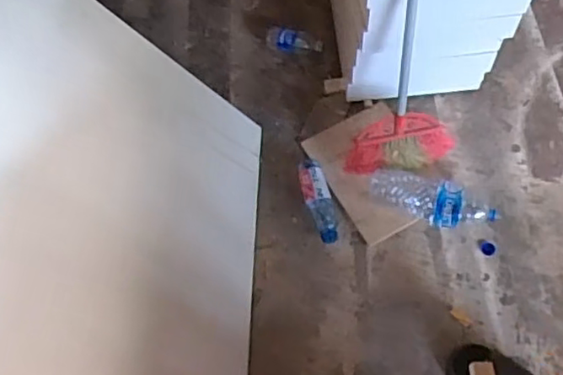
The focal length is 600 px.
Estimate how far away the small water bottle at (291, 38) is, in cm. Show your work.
Endpoints: (267, 36), (322, 48)
Real size ~ 16.3 cm
Size in the image = sqrt((322 - 267)**2 + (48 - 36)**2) = 56 px
Distance = focal length * real size / size in the image = 600 * 16.3 / 56 = 174.6 cm
